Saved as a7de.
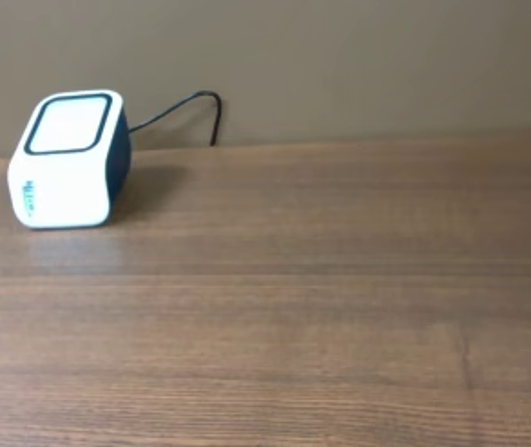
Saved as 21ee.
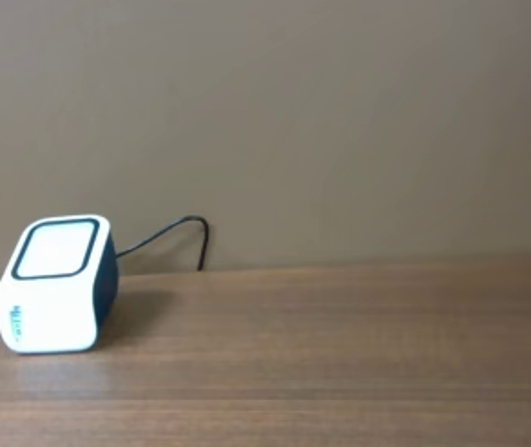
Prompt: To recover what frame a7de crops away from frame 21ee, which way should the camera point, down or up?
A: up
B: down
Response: A

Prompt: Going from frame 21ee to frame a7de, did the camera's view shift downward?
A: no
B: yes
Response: B

